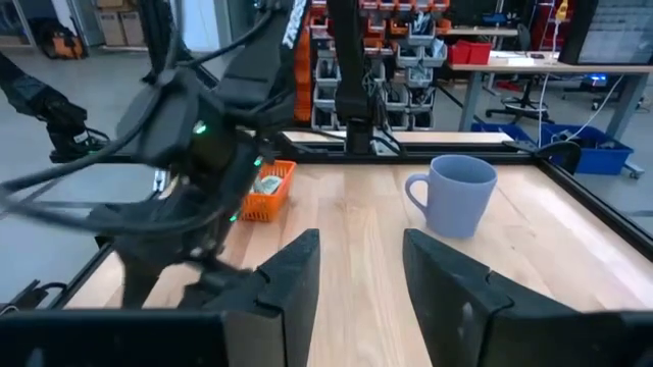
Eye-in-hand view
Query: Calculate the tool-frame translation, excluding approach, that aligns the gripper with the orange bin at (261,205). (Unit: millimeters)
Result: 109 mm to the left and 142 mm down
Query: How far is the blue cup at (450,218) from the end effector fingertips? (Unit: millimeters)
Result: 378 mm
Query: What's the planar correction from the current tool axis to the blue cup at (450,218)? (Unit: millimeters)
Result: 156 mm to the right and 146 mm down
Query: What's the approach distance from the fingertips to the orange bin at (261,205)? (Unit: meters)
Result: 0.348 m
